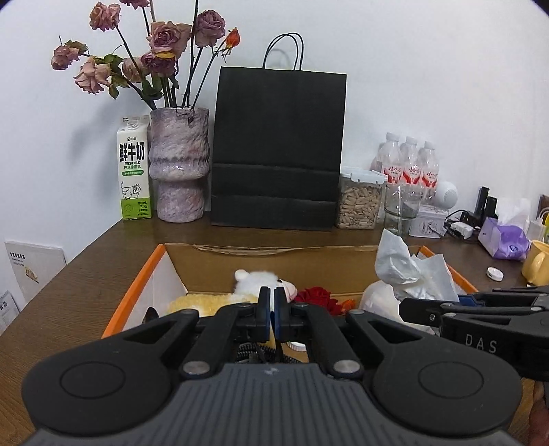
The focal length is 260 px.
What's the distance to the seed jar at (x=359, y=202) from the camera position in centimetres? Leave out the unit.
52.7
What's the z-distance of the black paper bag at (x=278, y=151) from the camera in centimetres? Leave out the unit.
48.3
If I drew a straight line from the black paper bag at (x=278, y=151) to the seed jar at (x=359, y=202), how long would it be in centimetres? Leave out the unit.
20.3
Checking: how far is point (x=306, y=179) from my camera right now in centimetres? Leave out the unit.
50.0
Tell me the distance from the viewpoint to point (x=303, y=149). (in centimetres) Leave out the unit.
48.1
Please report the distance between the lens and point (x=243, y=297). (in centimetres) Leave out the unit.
21.5
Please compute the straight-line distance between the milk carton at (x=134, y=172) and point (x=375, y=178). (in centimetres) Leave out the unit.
51.8
